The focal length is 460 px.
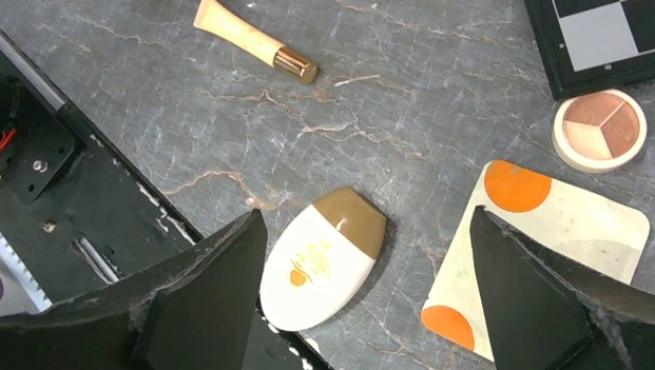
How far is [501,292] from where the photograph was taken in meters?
0.11

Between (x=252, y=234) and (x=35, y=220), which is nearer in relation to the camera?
(x=252, y=234)

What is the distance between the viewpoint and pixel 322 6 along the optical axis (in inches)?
13.68

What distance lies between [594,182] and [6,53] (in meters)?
0.53

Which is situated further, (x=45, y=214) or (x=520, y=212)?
(x=45, y=214)

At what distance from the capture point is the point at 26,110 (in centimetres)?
42.4

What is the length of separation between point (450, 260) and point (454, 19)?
6.52 inches

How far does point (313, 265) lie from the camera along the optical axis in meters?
0.28

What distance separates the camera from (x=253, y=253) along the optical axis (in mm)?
135

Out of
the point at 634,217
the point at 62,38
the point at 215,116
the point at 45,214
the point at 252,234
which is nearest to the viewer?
the point at 252,234

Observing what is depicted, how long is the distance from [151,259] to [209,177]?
0.07 m

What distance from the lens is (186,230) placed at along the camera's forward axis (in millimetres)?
354

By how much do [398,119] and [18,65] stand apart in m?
0.38

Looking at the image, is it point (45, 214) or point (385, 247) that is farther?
point (45, 214)

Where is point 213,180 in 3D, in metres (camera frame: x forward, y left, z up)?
(0.353, 0.084, 0.004)

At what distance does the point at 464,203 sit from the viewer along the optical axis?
0.28m

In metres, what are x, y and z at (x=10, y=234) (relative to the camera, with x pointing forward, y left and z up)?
(0.411, 0.265, -0.041)

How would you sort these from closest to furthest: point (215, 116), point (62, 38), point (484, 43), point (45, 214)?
point (484, 43) < point (215, 116) < point (45, 214) < point (62, 38)

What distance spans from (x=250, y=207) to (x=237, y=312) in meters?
0.22

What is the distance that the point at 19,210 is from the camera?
0.41 metres

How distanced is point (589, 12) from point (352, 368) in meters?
0.26

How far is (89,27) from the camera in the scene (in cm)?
43.4

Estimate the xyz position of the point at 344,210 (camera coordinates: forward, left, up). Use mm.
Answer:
(286, -11, -16)
